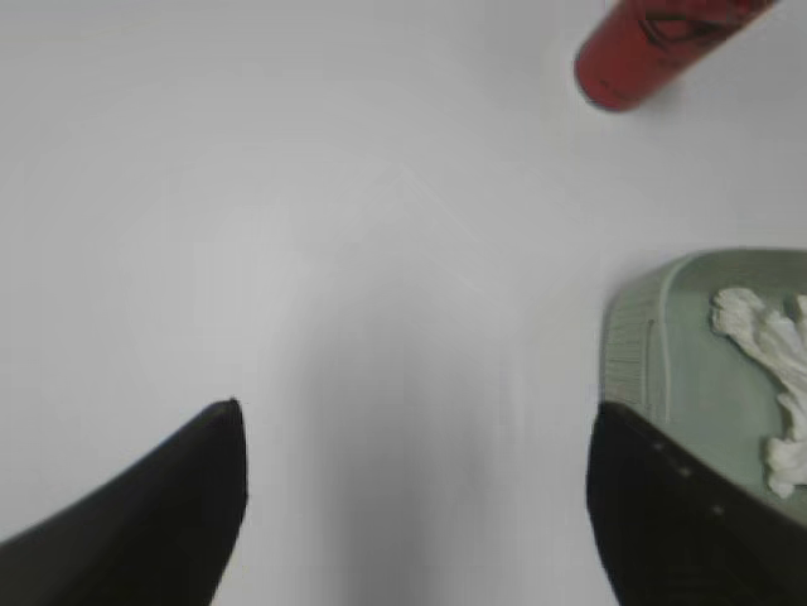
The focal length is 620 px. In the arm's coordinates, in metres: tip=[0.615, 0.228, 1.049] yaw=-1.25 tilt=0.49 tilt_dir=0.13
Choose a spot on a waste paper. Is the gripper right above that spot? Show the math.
Waste paper: pixel (769, 360)
Where the gripper would land: (362, 380)
Error right in the picture ≈ 0.280 m
Error up in the picture ≈ 0.017 m
Picture right, in the arm's axes = (cos(yaw), sin(yaw)) = (cos(-1.25), sin(-1.25)) = (0.315, -0.949)
Picture up, in the arm's axes = (-sin(yaw), cos(yaw)) = (0.949, 0.315)
Move = error right · picture right + error up · picture up = 0.280 · (0.315, -0.949) + 0.017 · (0.949, 0.315) = (0.104, -0.260) m
Target = tip + move = (0.615, 0.228) + (0.104, -0.260) = (0.719, -0.032) m
Length of the move = √(0.104² + (-0.260)²) = 0.280 m
Lined up (within 0.02 m)? 0.280 ≥ 0.02, so no
